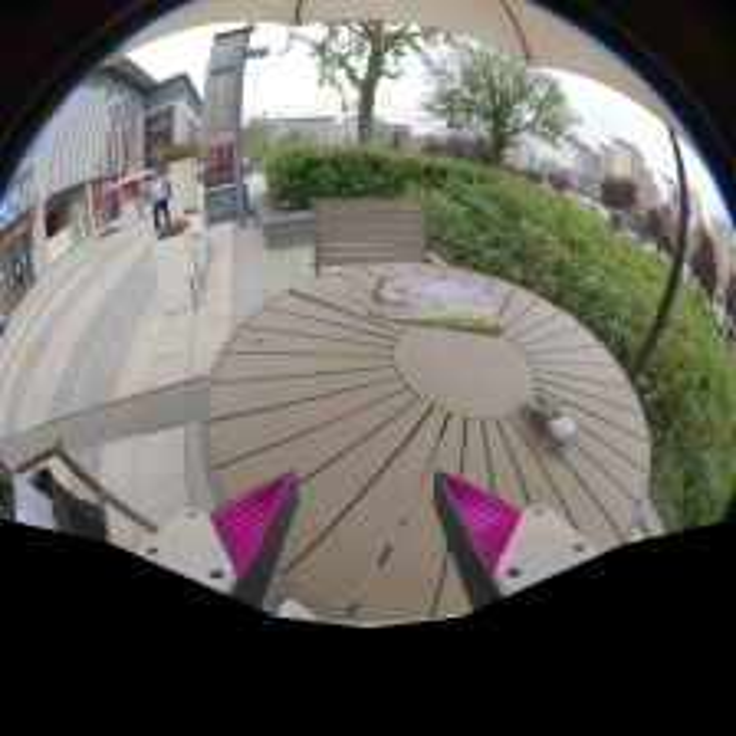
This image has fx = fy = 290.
1. What's the camera depth reading for point (x=274, y=159)?
2.70 m
2. Tell me the distance from the camera to point (x=395, y=139).
4.01 m
3. depth of point (x=487, y=504)
0.11 m
4. Please compare point (x=300, y=228) and point (x=241, y=340) and say which is nearer to the camera.
Point (x=241, y=340)
5. Where along the depth axis is point (x=264, y=215), counting from the camera?
3.13 m
